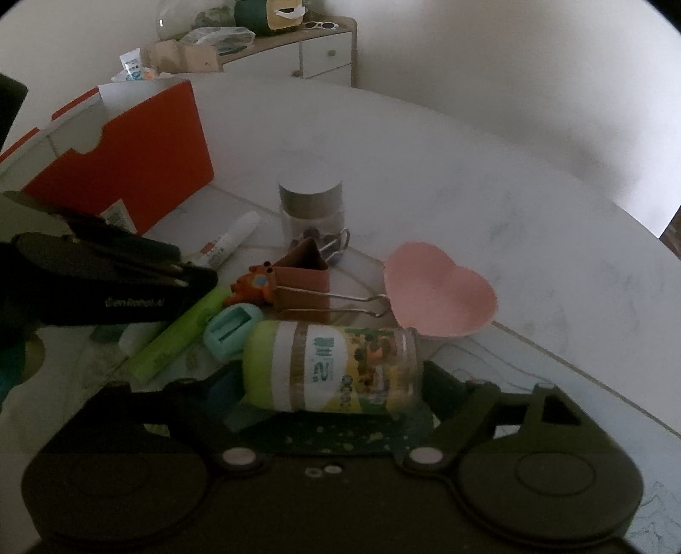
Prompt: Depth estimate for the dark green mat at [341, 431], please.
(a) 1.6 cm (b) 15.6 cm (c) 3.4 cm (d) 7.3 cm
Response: (b) 15.6 cm

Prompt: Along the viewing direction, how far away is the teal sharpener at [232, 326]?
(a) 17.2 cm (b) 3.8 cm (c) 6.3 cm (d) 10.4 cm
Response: (a) 17.2 cm

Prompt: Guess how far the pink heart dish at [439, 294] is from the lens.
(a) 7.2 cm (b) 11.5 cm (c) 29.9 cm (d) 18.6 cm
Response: (d) 18.6 cm

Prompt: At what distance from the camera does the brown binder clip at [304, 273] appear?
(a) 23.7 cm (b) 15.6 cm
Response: (b) 15.6 cm

